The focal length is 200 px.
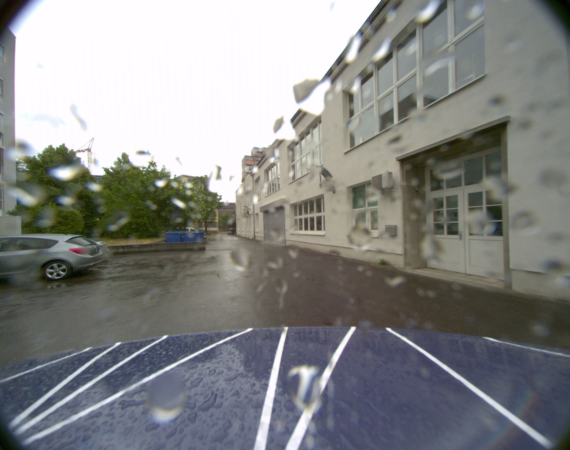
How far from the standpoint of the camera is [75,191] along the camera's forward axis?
26.1 m

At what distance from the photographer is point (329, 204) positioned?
991 centimetres

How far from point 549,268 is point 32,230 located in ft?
87.9

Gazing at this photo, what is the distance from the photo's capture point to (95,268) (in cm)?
728

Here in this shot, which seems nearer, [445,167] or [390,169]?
[445,167]

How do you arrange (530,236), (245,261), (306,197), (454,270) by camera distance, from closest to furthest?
(530,236), (454,270), (245,261), (306,197)

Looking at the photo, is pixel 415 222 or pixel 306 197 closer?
pixel 415 222

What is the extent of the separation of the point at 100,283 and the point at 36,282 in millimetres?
2425

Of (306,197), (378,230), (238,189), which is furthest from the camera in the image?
(238,189)

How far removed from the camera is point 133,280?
6.88 metres

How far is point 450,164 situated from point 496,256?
2.64m

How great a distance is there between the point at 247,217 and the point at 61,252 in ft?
79.1

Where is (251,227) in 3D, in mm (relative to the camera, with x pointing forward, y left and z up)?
(28404, 4918, -82)

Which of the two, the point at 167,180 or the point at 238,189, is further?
the point at 238,189

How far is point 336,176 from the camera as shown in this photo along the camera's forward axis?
9.32 meters

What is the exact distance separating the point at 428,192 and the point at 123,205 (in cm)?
2357

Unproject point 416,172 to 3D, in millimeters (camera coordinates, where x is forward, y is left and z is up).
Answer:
(6188, -4024, 1696)

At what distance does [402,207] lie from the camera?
20.4ft

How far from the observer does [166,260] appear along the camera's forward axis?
10755mm

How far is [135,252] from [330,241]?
11.1 m

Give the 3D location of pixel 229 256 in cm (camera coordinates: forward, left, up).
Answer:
(1122, 319, -167)

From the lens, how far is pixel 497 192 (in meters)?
4.71

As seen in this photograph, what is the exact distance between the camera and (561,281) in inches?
135
